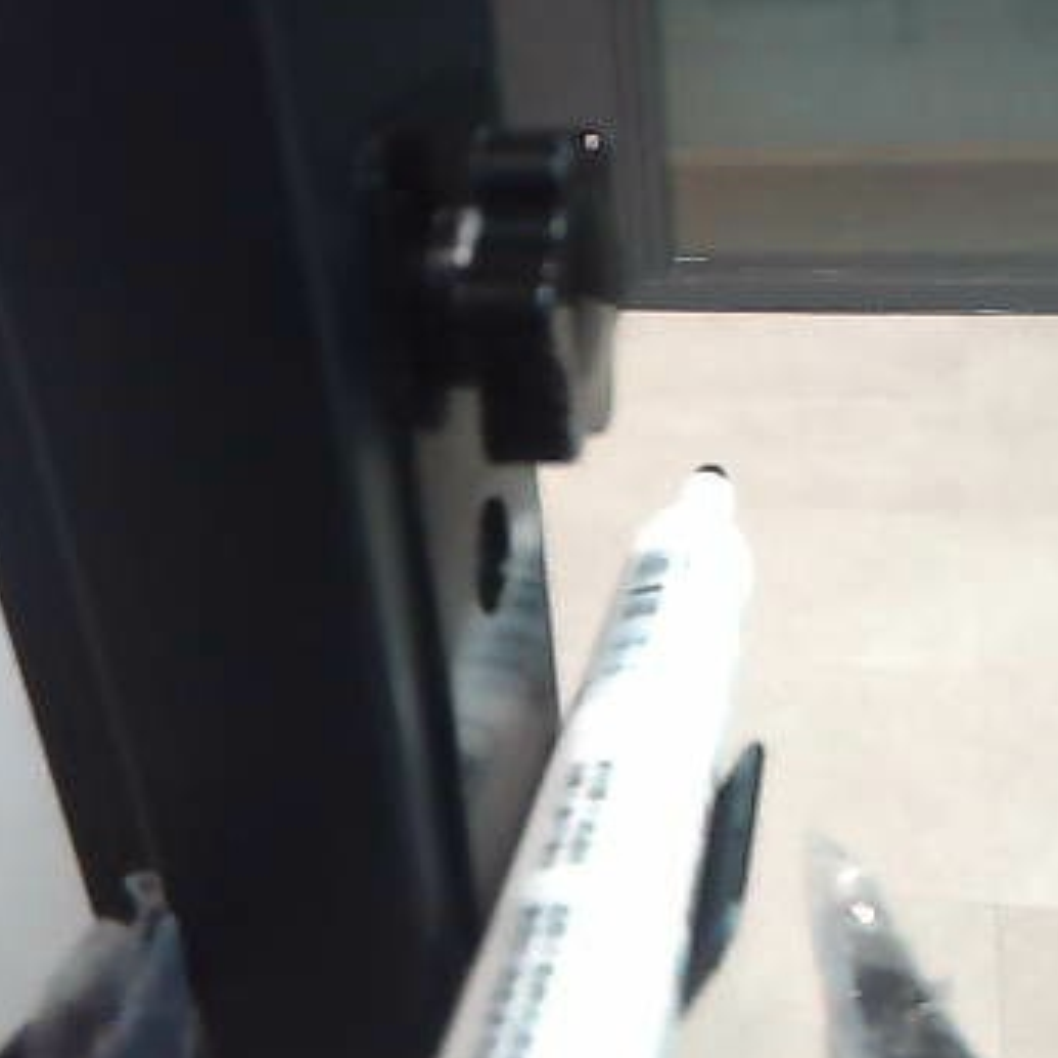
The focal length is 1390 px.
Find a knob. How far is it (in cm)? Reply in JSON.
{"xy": [504, 277], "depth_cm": 9.0}
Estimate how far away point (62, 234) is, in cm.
8.1
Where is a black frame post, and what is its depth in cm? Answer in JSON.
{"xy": [157, 357], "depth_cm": 8.4}
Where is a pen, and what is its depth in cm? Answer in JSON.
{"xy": [608, 835], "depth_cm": 11.6}
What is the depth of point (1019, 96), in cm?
194.3
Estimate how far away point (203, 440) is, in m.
0.086
